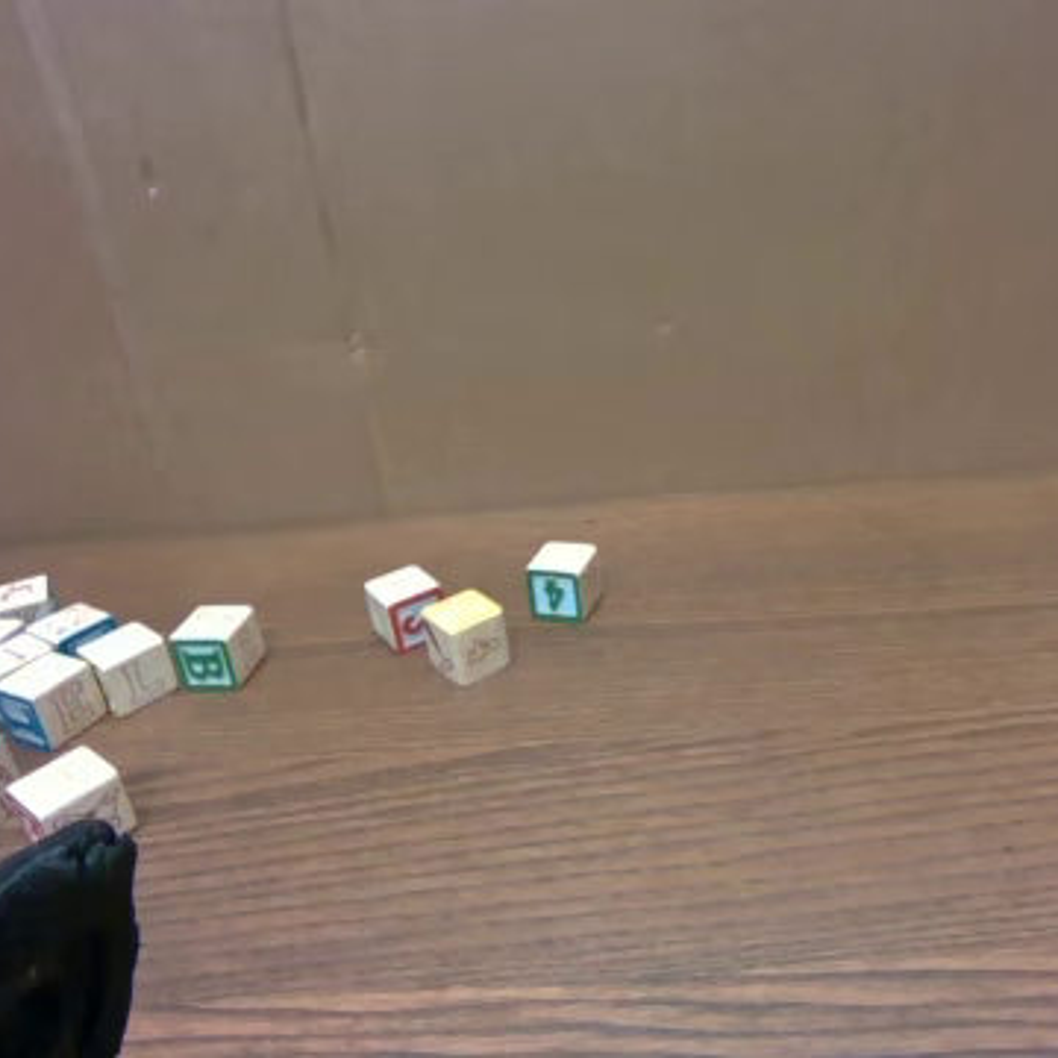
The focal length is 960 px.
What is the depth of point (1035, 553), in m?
0.53
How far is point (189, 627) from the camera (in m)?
0.46
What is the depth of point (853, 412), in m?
0.62
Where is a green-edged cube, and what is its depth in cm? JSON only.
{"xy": [565, 568], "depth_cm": 49.0}
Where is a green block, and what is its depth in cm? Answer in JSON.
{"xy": [207, 665], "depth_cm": 46.3}
